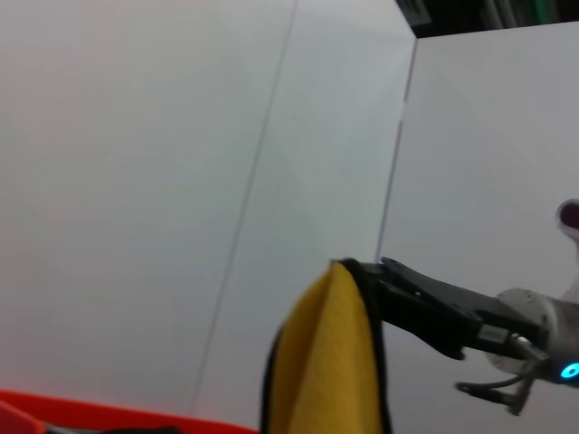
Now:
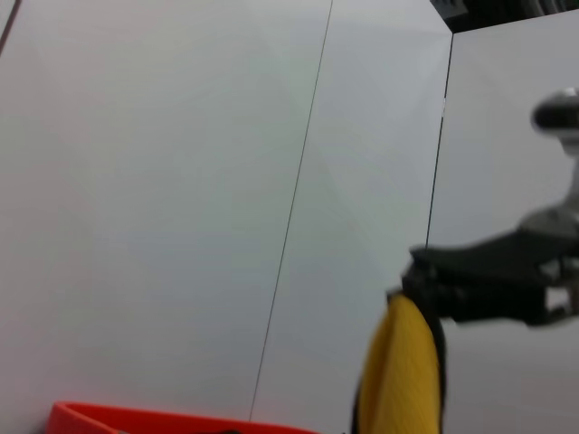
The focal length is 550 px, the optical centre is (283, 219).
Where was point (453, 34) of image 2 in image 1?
[417, 39]
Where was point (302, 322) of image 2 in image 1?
[251, 318]
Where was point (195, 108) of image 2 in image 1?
[151, 88]
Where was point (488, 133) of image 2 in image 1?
[446, 139]
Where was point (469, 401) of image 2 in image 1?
[411, 404]
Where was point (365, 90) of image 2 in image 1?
[327, 87]
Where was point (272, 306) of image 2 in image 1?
[221, 300]
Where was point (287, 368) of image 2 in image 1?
[232, 365]
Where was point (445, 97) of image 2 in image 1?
[405, 100]
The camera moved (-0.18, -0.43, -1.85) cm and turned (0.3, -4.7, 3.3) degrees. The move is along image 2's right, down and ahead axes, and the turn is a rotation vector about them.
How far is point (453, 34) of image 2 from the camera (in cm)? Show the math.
Same point in image 1: (417, 39)
Lens distortion: small
Corrected for the turn = (417, 39) rotated by (-0.3, 4.7, -3.3) degrees = (455, 29)
Parallax in y = 29 - 34 = -5 px, too small to triangulate
Depth by eye: about 117.4 cm
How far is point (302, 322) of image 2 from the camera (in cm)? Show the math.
Same point in image 1: (251, 318)
Lens distortion: small
Corrected for the turn = (251, 318) rotated by (-0.3, 4.7, -3.3) degrees = (302, 321)
Parallax in y = 321 - 322 = -1 px, too small to triangulate
Depth by eye: about 73.4 cm
